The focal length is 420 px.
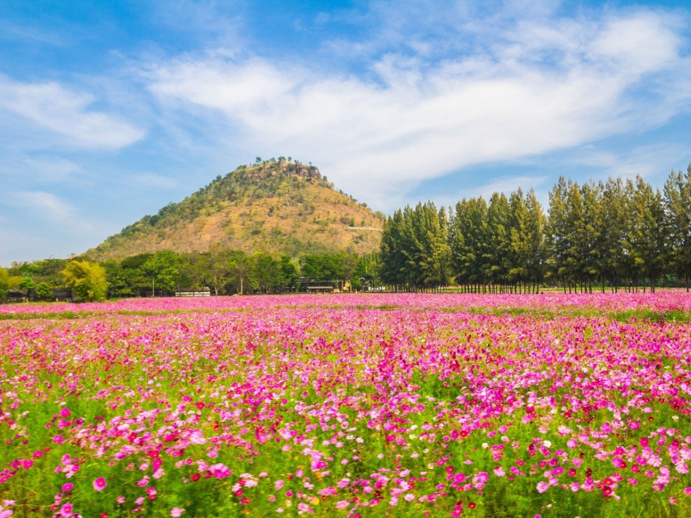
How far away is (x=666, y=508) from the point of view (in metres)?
3.69

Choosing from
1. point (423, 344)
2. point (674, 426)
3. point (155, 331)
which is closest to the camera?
point (674, 426)

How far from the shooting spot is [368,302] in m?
29.9

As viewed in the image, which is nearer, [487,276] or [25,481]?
[25,481]

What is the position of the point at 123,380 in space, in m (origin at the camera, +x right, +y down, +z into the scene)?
(-4.13, 2.27, 8.01)

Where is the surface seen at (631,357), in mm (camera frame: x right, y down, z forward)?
(5047, 1747, 7351)

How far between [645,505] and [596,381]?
8.20 feet

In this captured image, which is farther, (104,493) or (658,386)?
(658,386)

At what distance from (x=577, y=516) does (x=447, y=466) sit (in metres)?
1.23

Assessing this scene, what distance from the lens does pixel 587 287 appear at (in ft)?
198

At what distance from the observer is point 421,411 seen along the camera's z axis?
5330mm

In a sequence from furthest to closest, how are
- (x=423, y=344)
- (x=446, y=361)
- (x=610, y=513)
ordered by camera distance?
(x=423, y=344), (x=446, y=361), (x=610, y=513)

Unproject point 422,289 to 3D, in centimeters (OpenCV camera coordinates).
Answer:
(1452, 581, 7919)

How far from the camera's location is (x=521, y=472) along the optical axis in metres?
3.94

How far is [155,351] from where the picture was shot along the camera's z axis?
33.8 feet

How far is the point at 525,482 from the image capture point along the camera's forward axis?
4.01 m

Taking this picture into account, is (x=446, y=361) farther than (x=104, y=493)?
Yes

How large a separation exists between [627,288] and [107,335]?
199ft

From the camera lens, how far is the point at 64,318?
26.8 m

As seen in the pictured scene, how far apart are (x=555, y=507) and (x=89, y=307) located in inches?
1371

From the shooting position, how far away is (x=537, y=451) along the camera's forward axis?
4309mm

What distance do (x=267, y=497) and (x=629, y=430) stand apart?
15.0 feet

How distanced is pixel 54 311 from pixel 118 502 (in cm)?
3078
